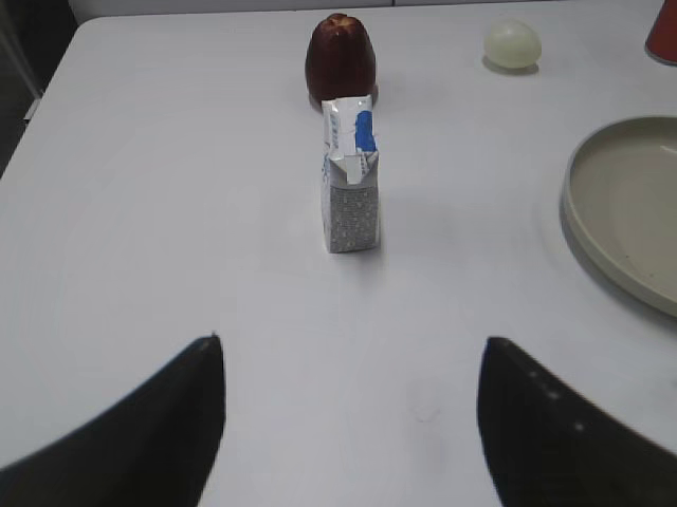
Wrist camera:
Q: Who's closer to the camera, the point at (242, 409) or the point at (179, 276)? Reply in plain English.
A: The point at (242, 409), by the look of it.
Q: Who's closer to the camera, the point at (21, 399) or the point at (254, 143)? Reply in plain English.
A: The point at (21, 399), by the look of it.
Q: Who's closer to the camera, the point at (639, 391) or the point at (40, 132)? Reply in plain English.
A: The point at (639, 391), by the look of it.
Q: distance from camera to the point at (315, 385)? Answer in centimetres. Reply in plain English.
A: Around 35.5 cm.
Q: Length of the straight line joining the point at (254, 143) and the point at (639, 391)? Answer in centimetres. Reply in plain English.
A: About 38.0 cm apart.
